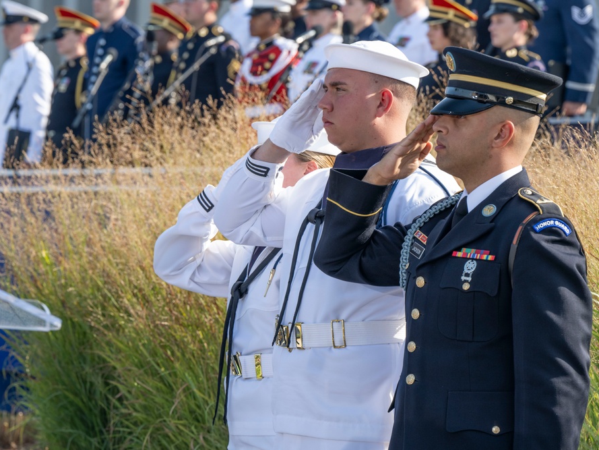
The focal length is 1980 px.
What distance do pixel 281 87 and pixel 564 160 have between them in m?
7.14

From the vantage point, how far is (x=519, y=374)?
4.08 metres

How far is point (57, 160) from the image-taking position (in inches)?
558

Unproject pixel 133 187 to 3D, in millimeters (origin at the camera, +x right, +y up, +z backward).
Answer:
(-923, 206, -11020)

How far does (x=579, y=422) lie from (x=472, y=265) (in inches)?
18.0

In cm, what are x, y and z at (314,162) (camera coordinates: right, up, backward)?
(5, 21, -677)

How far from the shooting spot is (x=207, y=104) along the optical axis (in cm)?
1502

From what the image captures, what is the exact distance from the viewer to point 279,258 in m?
6.53

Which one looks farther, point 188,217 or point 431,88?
point 431,88

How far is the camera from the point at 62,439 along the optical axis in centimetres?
1066

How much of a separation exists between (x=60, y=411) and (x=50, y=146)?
4.59 meters

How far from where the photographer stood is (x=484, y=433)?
417 centimetres

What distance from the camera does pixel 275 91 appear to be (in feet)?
46.6

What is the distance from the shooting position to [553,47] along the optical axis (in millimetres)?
13437

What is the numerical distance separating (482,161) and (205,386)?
4.62 m

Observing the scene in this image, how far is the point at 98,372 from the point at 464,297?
6327 mm

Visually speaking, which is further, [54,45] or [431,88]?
[54,45]

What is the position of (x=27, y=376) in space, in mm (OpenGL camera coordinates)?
(-1627, -902, -11822)

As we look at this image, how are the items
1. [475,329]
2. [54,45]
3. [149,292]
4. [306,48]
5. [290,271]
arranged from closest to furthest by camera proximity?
1. [475,329]
2. [290,271]
3. [149,292]
4. [306,48]
5. [54,45]

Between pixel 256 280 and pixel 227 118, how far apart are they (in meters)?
4.88

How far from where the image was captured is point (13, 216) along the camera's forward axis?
39.7 feet

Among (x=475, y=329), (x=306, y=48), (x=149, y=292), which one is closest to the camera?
(x=475, y=329)
